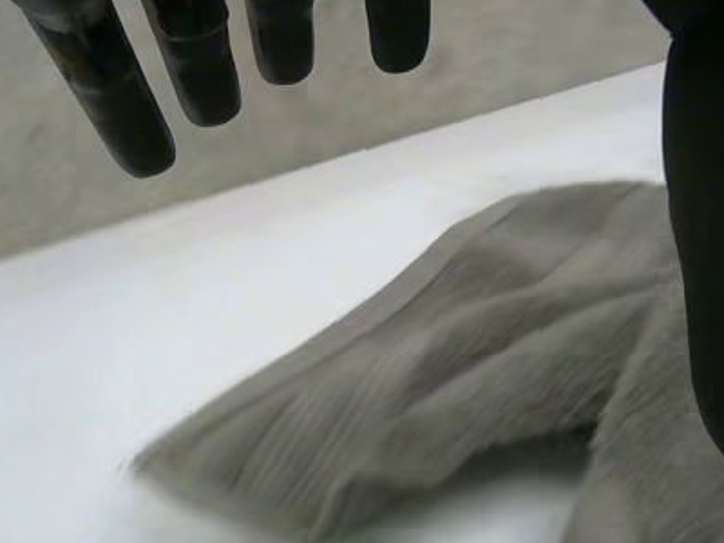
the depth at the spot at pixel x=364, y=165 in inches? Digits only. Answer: 29.2
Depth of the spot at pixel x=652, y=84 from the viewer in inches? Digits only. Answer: 32.6
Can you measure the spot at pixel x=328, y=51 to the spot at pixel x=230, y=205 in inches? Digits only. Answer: 7.7
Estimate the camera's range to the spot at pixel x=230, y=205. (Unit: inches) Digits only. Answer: 28.0
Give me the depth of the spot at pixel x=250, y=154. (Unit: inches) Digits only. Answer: 30.1
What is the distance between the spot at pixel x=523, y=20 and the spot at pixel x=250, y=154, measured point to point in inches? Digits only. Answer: 14.0
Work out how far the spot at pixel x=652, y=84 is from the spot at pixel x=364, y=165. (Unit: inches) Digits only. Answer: 14.5
